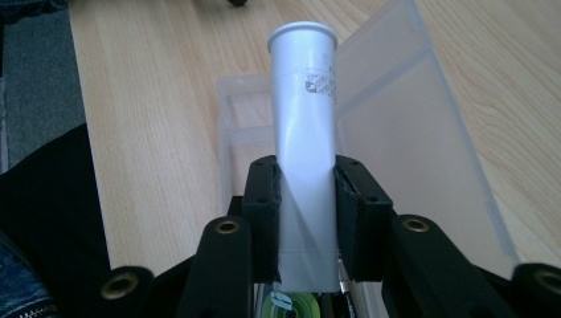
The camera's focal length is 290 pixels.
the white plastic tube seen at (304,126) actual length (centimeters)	8.8
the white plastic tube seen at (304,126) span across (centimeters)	1.9
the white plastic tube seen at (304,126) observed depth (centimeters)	9.5
